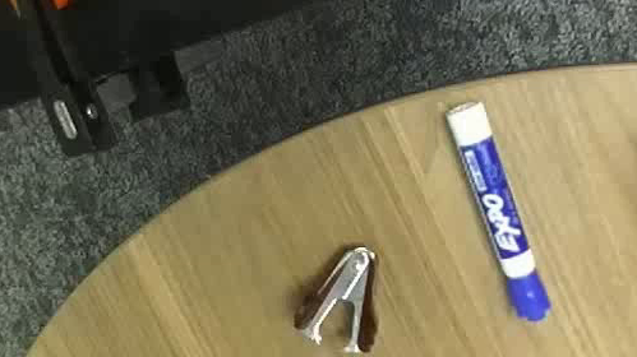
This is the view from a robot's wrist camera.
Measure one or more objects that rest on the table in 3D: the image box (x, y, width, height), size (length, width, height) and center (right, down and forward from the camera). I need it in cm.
blue dry-erase marker: [447, 102, 103, 219]; [12.0, 1.9, 1.5]; [9.5, 1.9, 49.2] cm

